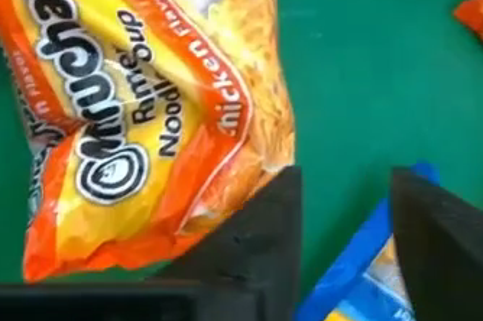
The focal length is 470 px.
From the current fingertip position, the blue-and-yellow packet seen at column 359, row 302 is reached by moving 1.4 cm to the right, 9.7 cm down and 6.7 cm forward.
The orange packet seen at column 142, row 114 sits 8.1 cm from the gripper's fingertips.
